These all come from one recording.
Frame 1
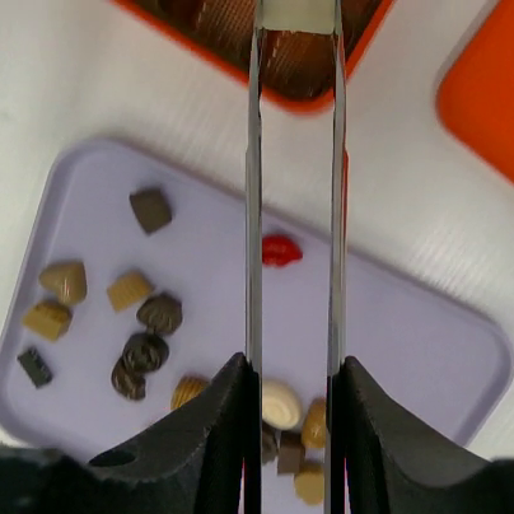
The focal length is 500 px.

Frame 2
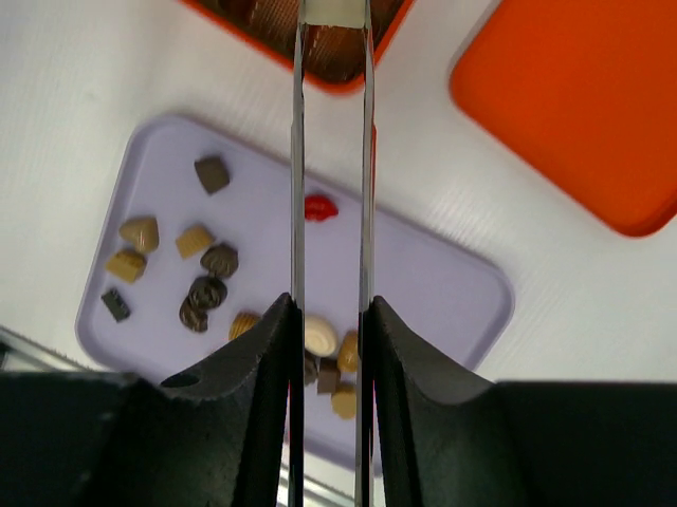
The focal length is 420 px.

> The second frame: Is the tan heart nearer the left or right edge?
Left
